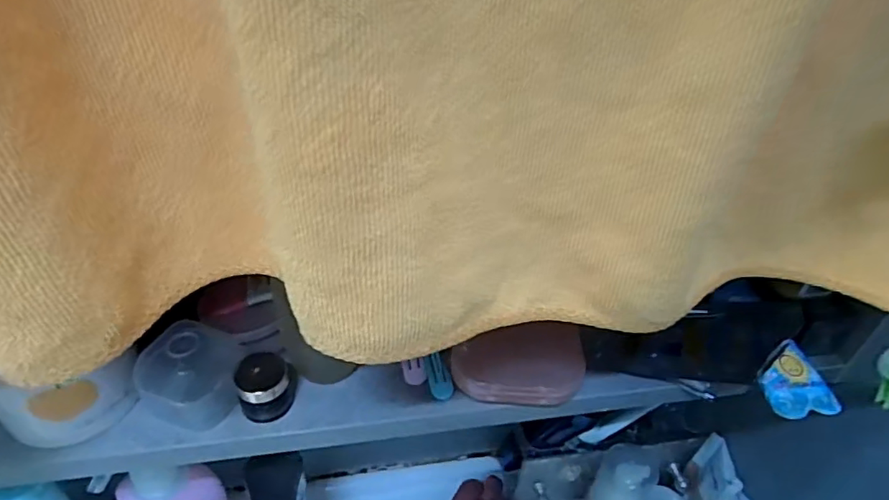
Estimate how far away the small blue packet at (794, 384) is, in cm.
32.4
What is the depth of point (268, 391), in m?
0.29
